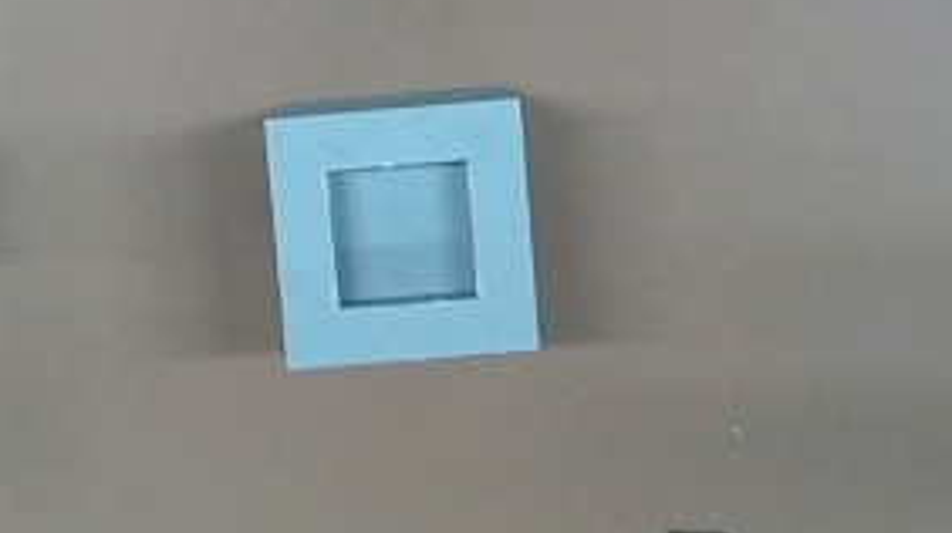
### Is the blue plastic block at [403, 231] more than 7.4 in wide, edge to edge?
no

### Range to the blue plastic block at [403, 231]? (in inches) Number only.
18.5

